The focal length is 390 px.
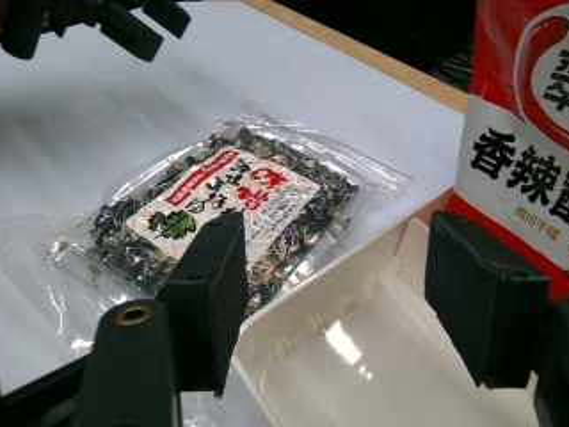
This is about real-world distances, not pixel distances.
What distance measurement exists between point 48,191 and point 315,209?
228mm

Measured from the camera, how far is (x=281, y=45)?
0.52 meters

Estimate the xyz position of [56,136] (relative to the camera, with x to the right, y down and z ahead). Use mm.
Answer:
(-223, -76, 388)

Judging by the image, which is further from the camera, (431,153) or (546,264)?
(431,153)

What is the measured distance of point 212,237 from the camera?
90 mm

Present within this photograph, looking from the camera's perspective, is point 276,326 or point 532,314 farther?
point 276,326

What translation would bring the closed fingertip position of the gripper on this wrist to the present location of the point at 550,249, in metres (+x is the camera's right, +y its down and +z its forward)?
(0.124, 0.012, 0.081)

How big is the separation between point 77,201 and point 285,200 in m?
0.17

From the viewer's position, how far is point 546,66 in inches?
6.76

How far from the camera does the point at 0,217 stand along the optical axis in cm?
31.7

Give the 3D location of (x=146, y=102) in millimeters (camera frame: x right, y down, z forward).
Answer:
(-149, -121, 428)

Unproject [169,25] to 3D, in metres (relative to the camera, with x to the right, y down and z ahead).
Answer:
(-0.105, -0.174, 0.362)

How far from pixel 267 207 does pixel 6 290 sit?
0.19 metres

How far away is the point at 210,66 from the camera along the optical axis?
48.0cm

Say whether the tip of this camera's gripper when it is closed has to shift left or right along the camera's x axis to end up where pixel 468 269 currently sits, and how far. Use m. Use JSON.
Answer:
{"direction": "right", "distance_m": 0.024}

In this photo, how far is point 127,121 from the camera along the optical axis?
405 millimetres

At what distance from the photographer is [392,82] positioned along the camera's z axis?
456 millimetres

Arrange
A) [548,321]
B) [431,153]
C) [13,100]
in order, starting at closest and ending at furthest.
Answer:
[548,321] < [431,153] < [13,100]

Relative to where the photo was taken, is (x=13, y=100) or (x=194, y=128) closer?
(x=194, y=128)

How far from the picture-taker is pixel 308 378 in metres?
0.23

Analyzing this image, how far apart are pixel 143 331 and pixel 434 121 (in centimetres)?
40.4

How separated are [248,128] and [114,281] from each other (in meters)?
0.19

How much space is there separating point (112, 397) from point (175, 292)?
0.02 metres

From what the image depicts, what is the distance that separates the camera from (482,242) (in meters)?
0.08

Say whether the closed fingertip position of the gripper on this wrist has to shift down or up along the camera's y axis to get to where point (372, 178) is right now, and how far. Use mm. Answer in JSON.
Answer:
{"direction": "up", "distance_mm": 37}

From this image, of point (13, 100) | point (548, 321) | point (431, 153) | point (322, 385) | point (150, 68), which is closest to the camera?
point (548, 321)

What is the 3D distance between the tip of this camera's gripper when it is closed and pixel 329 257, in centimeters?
17.3
